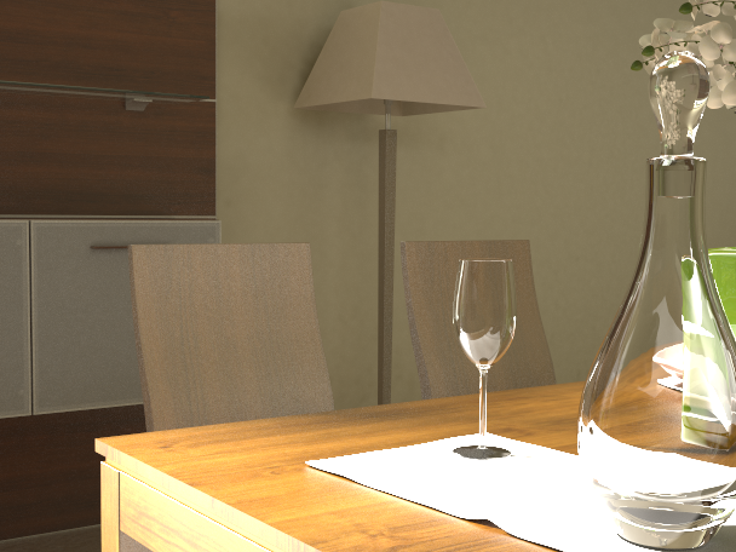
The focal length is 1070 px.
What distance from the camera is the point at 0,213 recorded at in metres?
3.37

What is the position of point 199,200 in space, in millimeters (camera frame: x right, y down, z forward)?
(-590, -264, 3756)

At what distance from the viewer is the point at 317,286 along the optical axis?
13.5 feet

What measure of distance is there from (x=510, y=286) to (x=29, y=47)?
2577mm

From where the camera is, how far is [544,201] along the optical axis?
4765 millimetres

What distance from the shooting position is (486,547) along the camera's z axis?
36.7 inches

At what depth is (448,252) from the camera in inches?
86.9

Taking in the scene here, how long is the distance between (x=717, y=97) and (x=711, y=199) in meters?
4.38

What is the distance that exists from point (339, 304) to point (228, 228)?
569 mm

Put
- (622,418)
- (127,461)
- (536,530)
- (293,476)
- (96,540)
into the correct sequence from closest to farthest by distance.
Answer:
(622,418), (536,530), (293,476), (127,461), (96,540)

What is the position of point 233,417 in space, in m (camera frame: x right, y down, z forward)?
(-0.23, 0.24, 1.84)

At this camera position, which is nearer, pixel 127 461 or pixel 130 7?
pixel 127 461

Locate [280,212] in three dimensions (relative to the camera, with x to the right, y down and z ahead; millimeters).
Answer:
(-326, -235, 3992)

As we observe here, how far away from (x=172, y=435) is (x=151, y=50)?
2.49 m

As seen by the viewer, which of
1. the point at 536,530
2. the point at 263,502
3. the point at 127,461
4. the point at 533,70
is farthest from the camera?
the point at 533,70

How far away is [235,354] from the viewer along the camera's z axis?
73.8 inches

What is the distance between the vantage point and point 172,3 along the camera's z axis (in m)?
3.66

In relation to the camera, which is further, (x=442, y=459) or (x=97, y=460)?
(x=97, y=460)

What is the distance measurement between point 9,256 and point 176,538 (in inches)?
81.6

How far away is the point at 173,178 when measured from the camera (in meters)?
3.70

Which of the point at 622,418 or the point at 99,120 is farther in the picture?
the point at 99,120

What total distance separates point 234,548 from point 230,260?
0.90 m

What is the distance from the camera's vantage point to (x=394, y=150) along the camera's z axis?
3864 millimetres
